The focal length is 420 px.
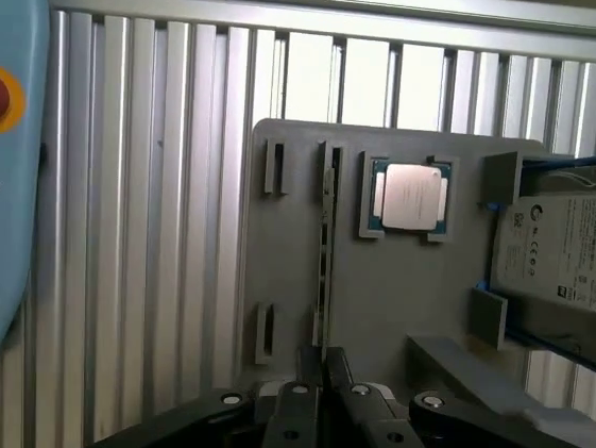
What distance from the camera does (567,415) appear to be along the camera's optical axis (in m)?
0.170

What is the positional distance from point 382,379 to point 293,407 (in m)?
0.217

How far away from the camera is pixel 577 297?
219mm

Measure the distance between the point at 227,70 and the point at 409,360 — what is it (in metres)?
0.237

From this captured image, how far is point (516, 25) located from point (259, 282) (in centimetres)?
25.9

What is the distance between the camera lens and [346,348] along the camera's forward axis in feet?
0.955

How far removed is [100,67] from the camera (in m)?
0.275

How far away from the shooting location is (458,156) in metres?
0.293

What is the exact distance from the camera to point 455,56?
303 millimetres

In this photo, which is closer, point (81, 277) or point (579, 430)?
point (579, 430)

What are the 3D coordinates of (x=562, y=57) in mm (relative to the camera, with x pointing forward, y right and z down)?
(311, 191, -120)

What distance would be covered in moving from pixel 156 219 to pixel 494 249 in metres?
0.233

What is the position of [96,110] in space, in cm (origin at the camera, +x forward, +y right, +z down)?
(27.5, -13.4, -7.5)

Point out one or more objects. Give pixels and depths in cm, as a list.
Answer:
- CPU (409, 196): 27.7 cm
- grey holder plate (391, 299): 29.3 cm
- ram (323, 248): 28.5 cm
- hard drive (567, 248): 22.8 cm
- slatted tabletop (157, 248): 28.2 cm

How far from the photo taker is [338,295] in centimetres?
28.9

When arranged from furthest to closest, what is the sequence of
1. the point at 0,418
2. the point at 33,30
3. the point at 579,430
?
the point at 0,418 > the point at 33,30 > the point at 579,430

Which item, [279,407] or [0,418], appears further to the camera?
[0,418]

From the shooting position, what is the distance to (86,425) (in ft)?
0.920
